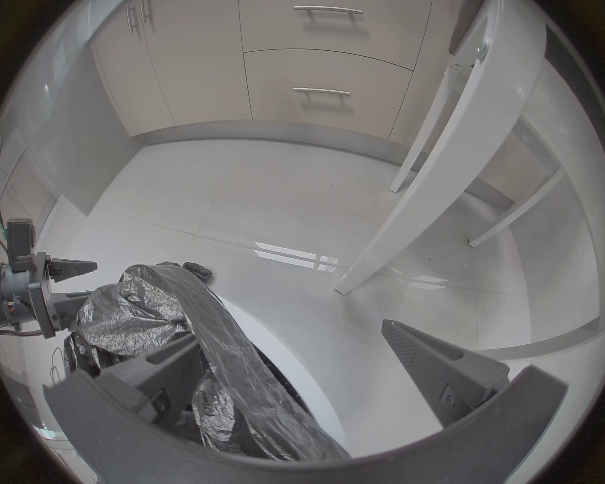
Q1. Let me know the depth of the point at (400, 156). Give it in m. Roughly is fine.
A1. The depth is 0.51m.

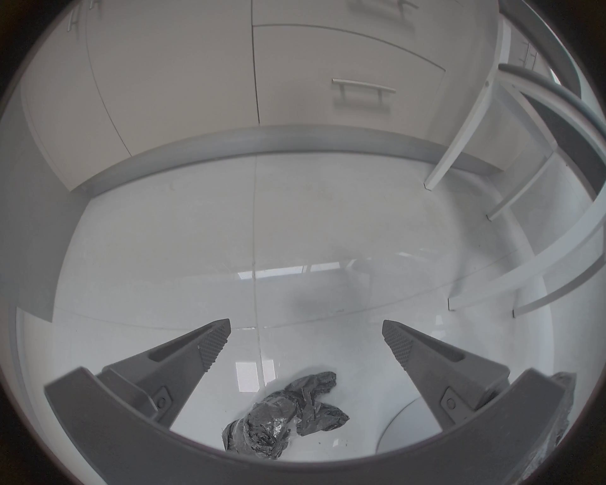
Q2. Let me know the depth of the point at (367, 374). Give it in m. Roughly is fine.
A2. The depth is 0.20m.

